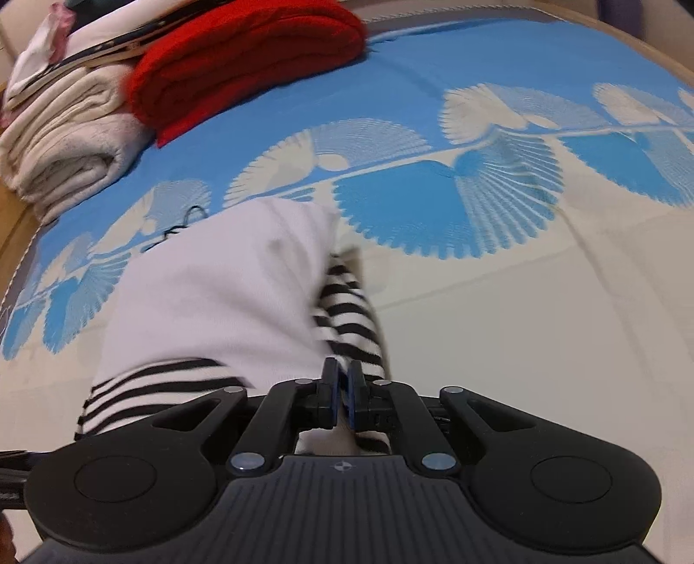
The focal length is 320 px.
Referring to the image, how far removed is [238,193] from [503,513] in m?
0.427

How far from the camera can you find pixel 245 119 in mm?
542

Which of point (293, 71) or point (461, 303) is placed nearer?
point (461, 303)

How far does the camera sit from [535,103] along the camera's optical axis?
1.181 feet

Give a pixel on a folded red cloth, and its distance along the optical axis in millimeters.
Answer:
[252,57], 534 millimeters

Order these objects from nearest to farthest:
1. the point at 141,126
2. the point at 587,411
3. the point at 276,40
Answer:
the point at 587,411 → the point at 276,40 → the point at 141,126

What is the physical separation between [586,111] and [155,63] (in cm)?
81.4

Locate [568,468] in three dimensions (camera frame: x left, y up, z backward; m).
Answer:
(-0.046, -0.036, -0.047)

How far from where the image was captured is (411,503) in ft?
0.150

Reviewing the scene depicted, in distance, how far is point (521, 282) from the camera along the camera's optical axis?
225mm

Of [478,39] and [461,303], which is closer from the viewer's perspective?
[461,303]

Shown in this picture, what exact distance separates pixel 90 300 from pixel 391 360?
16.90 inches

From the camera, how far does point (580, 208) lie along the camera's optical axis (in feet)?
0.806

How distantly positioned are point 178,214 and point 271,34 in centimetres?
43.0

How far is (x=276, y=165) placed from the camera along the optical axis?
0.408 m

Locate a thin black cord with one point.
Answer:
[178, 227]

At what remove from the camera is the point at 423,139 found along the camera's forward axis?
1.179 feet

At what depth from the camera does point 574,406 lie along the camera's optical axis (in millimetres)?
167

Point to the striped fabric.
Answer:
(351, 321)

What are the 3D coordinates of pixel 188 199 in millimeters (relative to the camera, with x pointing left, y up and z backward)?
(230, 139, -426)
